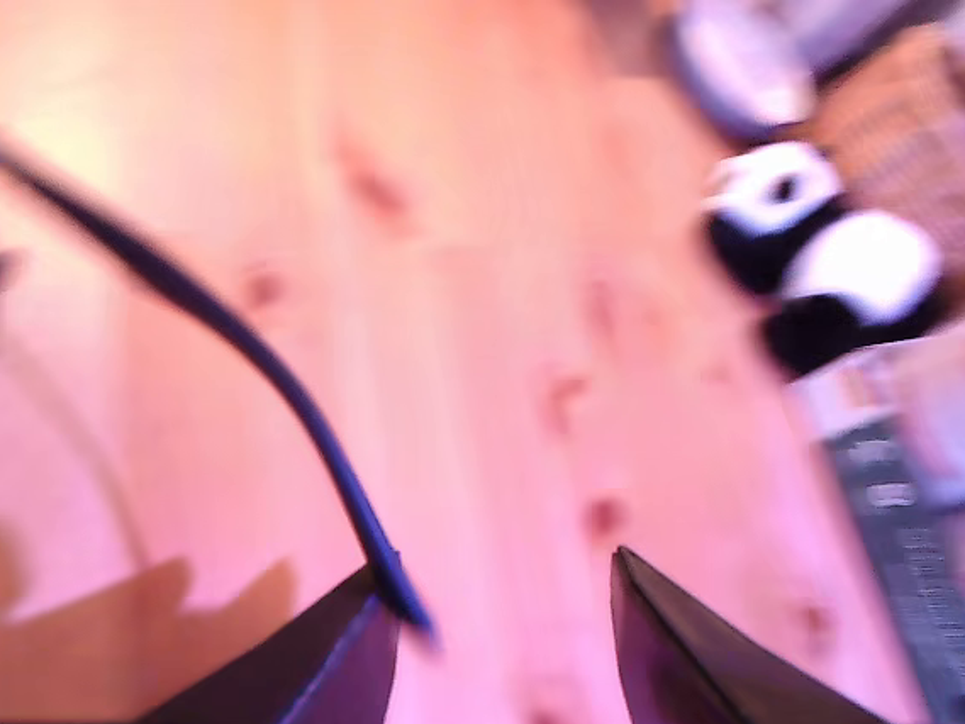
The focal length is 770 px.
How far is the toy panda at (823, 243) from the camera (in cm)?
49.0
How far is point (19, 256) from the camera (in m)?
0.265
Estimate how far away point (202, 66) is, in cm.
33.9
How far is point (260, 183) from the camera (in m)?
0.331
